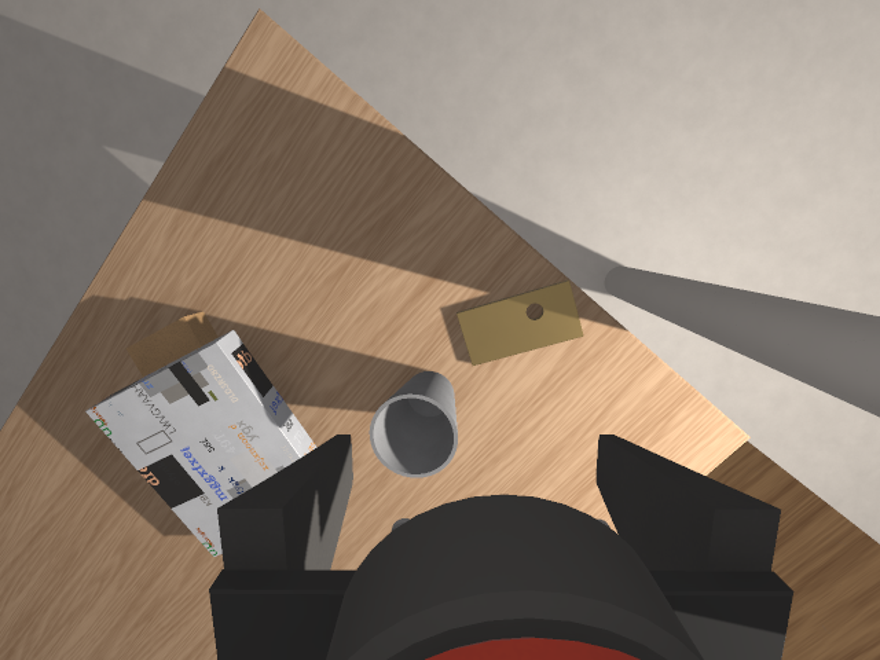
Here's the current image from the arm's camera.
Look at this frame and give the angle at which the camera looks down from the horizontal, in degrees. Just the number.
77
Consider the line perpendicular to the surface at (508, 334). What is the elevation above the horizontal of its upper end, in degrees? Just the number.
90
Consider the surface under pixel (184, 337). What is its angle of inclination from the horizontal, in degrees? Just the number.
1
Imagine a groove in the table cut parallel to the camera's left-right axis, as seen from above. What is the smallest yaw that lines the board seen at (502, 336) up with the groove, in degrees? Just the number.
17
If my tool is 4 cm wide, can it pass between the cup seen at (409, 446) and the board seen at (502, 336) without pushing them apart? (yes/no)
No
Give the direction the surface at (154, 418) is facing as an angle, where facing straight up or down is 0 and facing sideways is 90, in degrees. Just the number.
10
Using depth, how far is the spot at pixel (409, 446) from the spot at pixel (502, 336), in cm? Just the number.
12
